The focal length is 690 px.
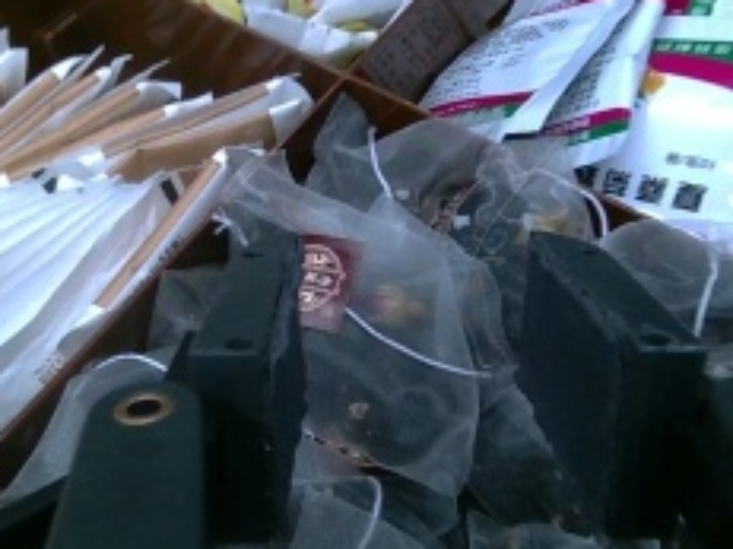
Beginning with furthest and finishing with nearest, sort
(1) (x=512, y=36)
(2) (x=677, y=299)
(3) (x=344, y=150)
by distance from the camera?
(1) (x=512, y=36) → (3) (x=344, y=150) → (2) (x=677, y=299)

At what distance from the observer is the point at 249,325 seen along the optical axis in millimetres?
76

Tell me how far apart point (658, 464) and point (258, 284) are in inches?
1.96

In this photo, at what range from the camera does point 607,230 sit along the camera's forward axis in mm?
155

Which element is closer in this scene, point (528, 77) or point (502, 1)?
point (528, 77)

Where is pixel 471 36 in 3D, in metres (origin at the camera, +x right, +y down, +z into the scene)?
(0.037, -0.083, 0.238)

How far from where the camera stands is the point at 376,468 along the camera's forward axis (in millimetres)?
133

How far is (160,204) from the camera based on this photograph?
159 mm

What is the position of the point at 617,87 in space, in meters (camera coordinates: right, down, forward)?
(0.063, -0.047, 0.173)

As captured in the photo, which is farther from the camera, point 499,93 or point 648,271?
point 499,93

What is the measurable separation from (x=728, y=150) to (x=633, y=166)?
0.87 inches

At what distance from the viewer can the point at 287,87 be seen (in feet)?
0.56

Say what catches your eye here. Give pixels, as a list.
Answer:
- translucent mesh tea bags (398, 334)

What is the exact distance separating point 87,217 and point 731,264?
0.14 m

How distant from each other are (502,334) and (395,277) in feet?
0.08

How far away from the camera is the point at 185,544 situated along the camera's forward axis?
0.171 ft

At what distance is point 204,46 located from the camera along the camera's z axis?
198mm

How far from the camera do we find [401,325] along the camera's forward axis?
138mm
